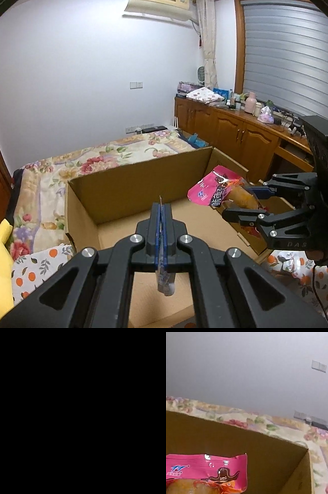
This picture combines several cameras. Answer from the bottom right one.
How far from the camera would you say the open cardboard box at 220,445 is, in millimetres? approximately 258mm
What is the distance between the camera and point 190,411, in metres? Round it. approximately 1.14m
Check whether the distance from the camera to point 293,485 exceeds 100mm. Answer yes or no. yes
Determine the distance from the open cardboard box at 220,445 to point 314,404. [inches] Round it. approximately 74in
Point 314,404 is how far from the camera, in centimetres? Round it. approximately 194cm
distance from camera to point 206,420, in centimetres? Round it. approximately 25cm
